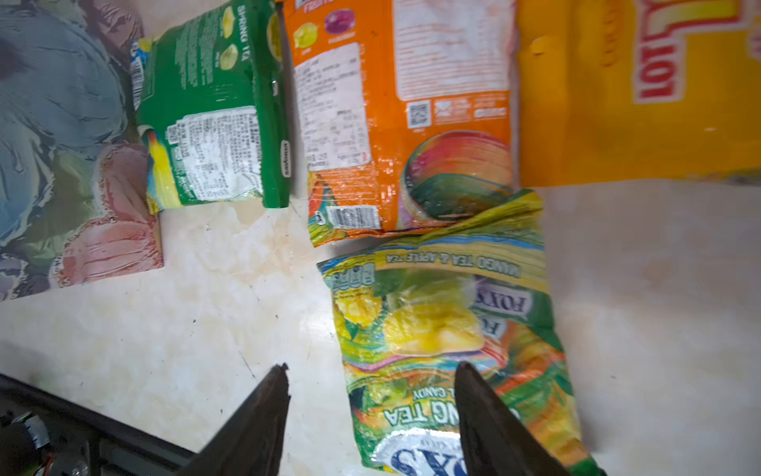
If the orange packet near column 402, row 71 is dragged toward the dark green packet near column 207, row 73, which side of the orange packet near column 402, row 71 leads, right or left?
left
If the yellow packet near column 640, row 75 were nudged toward the picture's centre line, which way would it travel, right or left?
left
Does a tool sliding straight from the dark green packet near column 207, row 73 to the yellow packet near column 640, row 75 move toward the image's right edge?
yes
Would the lens need a longer focus distance for the dark green packet near column 207, row 73 than for the yellow packet near column 640, row 75?
yes
